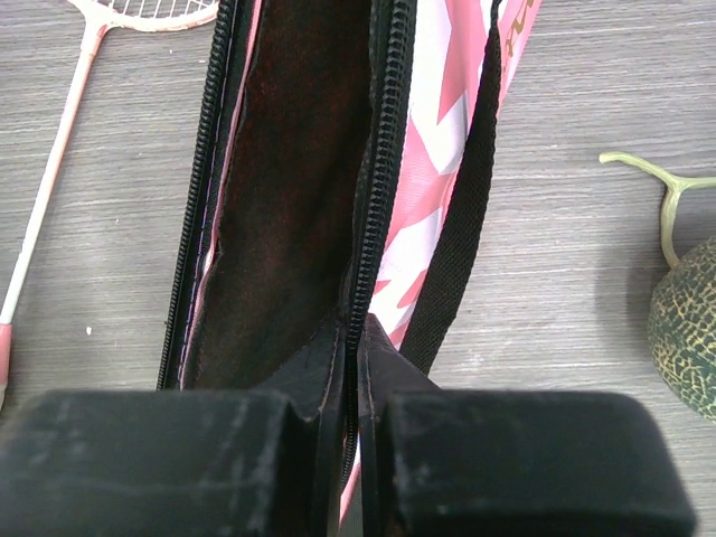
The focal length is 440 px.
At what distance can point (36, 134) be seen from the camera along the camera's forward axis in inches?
11.67

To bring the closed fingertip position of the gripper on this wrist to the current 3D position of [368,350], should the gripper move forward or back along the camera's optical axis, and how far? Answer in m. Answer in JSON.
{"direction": "back", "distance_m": 0.046}

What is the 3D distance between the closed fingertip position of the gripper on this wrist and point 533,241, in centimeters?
19.6

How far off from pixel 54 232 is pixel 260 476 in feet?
1.118

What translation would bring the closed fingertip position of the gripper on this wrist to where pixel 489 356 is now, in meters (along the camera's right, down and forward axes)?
(0.095, 0.045, 0.162)

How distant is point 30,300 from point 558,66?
0.399m

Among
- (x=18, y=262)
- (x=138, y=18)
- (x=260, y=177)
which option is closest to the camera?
(x=260, y=177)

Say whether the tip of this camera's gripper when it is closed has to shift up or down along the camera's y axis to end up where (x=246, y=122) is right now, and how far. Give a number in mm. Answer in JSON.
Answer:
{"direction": "up", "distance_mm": 56}

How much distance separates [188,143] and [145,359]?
15.8 cm

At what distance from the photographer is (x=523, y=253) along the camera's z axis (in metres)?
0.300

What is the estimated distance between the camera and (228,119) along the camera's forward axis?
0.332 ft

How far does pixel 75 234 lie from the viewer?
30.5 cm

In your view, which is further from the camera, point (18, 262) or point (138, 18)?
point (18, 262)

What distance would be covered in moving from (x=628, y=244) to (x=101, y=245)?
1.201ft

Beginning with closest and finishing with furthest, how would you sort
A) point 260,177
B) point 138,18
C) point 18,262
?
point 260,177, point 138,18, point 18,262

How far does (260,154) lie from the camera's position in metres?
0.119

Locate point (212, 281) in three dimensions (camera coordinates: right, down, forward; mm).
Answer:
(-42, 4, 124)

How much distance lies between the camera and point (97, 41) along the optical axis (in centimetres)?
28.5

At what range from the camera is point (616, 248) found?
298mm

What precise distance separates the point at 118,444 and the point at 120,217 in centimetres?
31.3

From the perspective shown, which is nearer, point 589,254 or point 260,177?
point 260,177

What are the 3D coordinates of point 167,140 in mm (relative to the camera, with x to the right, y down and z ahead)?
(-130, -86, 295)

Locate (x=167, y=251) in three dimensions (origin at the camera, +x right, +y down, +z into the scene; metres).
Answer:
(-0.135, -0.012, 0.306)

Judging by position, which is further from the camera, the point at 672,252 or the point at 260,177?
the point at 672,252

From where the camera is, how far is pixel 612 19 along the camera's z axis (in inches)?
10.94

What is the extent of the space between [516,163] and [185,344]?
24.5 centimetres

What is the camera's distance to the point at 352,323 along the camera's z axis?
109mm
